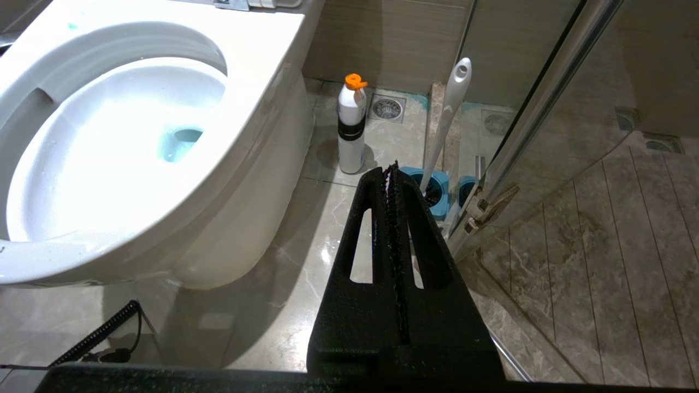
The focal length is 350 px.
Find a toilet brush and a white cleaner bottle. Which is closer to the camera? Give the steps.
Toilet brush: at (450, 109), depth ~ 47.6 cm
White cleaner bottle: at (351, 125), depth ~ 71.1 cm
Compare the depths: 47.6 < 71.1
Answer: toilet brush
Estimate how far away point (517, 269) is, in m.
0.697
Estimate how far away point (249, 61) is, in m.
0.492
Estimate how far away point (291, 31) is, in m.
0.527
